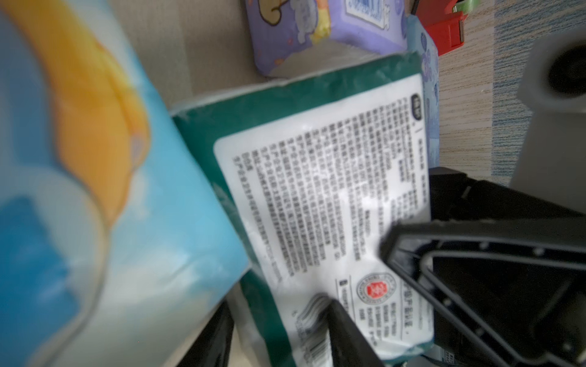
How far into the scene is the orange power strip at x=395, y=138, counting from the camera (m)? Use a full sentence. I can't find the orange power strip in this picture.
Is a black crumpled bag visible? Nope
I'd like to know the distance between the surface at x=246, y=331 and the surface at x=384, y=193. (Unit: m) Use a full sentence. The vector from the surface at x=246, y=331 to the surface at x=384, y=193 has a length of 0.073 m.
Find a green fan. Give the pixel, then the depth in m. I can't find the green fan in this picture.
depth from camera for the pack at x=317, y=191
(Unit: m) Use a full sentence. In camera coordinates, the pack at x=317, y=191 has a depth of 0.066 m.
